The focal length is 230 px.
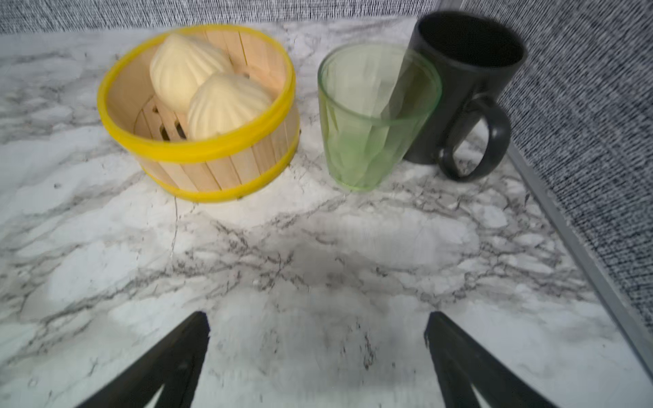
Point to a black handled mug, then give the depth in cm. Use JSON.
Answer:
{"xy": [470, 88], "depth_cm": 16.8}

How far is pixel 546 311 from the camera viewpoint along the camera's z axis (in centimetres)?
17.1

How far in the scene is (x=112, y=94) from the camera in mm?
194

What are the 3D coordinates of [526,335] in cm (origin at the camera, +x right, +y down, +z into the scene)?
(15.0, 9.2, 16.4)

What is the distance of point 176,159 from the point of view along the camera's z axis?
16.7 cm

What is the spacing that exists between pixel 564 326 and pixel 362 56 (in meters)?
0.243

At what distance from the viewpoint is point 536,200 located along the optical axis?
8.62 inches

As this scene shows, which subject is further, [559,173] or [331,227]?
[559,173]

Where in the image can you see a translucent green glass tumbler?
(367, 134)

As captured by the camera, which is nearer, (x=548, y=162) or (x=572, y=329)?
(x=572, y=329)

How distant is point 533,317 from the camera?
0.169 metres

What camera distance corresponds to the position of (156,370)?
0.068m

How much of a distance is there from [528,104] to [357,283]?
1.061 ft

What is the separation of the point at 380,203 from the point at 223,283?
15.0cm

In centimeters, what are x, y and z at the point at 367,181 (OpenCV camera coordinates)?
(4.3, -1.4, 20.0)

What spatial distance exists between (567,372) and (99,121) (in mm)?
477

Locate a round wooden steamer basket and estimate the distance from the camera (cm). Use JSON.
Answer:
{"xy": [218, 169], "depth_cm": 18.1}

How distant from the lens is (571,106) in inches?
9.89

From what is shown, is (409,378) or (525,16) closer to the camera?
(409,378)

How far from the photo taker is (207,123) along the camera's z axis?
0.582 ft
